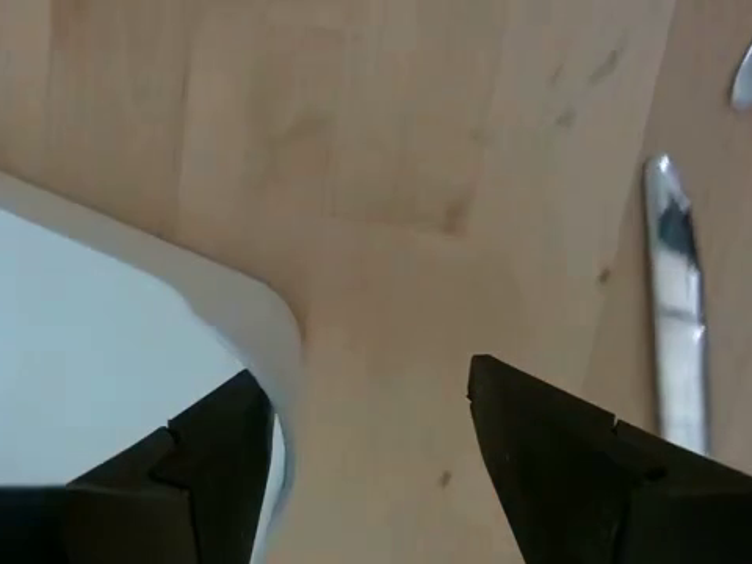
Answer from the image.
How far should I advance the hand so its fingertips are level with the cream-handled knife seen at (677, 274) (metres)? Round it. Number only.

0.05

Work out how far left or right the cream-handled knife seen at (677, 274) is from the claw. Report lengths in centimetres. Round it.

right: 10

